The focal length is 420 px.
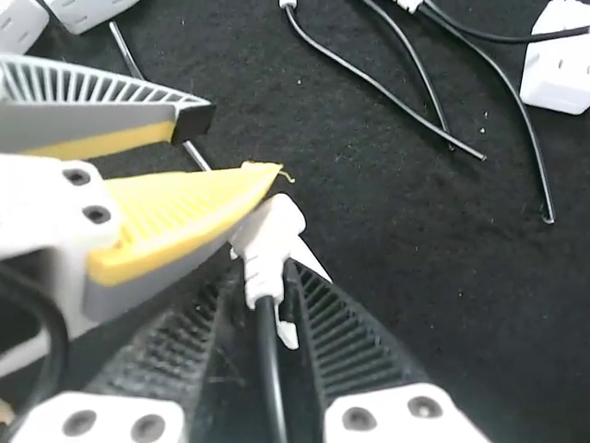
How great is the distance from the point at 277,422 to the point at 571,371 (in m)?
0.143

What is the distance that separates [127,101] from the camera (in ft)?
0.391

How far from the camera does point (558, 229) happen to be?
0.187 meters

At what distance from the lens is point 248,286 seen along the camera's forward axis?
0.373ft

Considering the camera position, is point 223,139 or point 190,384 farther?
point 223,139

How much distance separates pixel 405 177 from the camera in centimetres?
19.7

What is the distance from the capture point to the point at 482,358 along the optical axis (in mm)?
175

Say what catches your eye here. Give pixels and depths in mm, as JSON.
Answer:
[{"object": "white two-prong plug", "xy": [268, 235], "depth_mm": 121}]

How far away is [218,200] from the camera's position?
0.344 feet

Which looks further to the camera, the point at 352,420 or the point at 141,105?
the point at 141,105

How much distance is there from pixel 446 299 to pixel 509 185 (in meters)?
0.061

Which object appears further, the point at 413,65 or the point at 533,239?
the point at 413,65

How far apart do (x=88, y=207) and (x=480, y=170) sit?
0.570 ft

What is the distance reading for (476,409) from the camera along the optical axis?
0.558 feet

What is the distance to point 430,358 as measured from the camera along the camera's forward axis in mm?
176

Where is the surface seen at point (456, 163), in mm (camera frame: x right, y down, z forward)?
(78, -24, 197)

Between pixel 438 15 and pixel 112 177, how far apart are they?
18.1 cm

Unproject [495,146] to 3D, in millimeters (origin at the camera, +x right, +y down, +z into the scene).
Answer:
(97, -33, 199)
